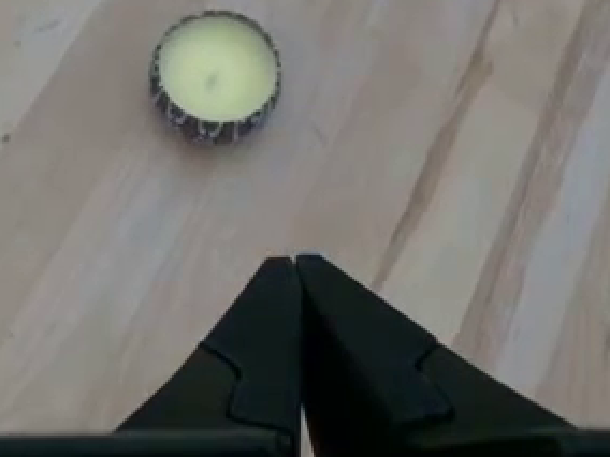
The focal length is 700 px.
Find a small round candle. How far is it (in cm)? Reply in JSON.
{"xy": [213, 65], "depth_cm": 33.0}
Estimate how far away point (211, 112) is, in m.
0.32
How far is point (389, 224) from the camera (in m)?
0.35
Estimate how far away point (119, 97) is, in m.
0.35
